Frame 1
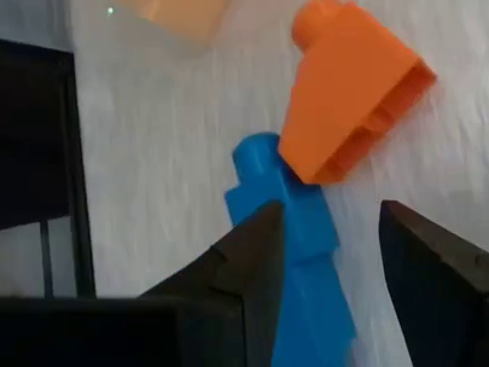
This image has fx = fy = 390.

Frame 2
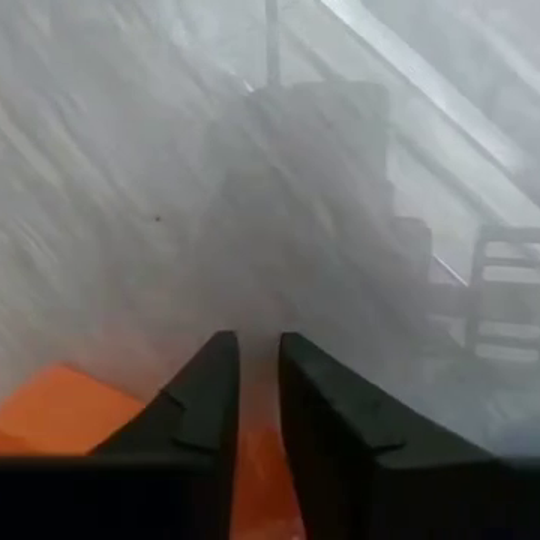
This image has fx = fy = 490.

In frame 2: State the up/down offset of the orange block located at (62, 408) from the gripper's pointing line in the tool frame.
0.2 inches down.
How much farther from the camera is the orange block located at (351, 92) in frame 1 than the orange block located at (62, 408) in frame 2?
1.9 inches.
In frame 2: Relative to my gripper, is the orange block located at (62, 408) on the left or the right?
Left.
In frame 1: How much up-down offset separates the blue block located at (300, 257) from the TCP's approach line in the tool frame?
1.6 inches down.
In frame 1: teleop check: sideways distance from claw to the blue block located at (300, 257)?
0.4 inches to the left.
